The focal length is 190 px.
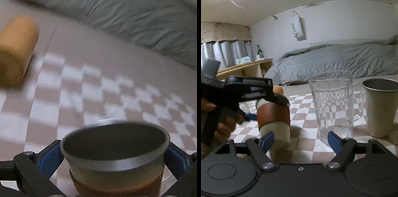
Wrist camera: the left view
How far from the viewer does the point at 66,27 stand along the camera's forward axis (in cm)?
74.9

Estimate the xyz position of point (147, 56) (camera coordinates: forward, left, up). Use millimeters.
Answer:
(885, -232, 200)

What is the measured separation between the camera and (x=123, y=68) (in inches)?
26.77

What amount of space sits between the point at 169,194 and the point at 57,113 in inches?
8.93

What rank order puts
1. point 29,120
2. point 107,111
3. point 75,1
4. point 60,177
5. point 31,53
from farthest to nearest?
point 75,1 → point 107,111 → point 31,53 → point 29,120 → point 60,177

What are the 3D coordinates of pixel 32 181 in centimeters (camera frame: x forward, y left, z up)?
(7.5, 2.9, -3.5)

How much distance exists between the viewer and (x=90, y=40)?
74.5 cm

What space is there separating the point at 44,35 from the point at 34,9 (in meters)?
0.261

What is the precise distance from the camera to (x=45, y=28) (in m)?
0.663

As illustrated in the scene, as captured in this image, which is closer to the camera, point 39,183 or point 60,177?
point 39,183

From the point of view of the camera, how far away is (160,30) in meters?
0.998

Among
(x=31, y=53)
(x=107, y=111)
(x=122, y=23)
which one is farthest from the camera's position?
(x=122, y=23)

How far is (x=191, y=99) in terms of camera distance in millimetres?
725

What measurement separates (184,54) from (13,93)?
3.407 feet

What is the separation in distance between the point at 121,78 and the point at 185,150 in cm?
20.5

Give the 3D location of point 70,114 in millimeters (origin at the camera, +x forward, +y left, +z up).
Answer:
(283, 42, -23)

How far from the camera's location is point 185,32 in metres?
1.051

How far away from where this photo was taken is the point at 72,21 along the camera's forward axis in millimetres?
831

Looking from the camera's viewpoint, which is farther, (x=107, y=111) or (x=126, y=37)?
(x=126, y=37)

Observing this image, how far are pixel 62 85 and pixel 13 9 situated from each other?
1.833 feet

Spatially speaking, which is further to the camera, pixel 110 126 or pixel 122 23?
pixel 122 23

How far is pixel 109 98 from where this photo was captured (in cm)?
35.3

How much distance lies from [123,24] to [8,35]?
76.6cm
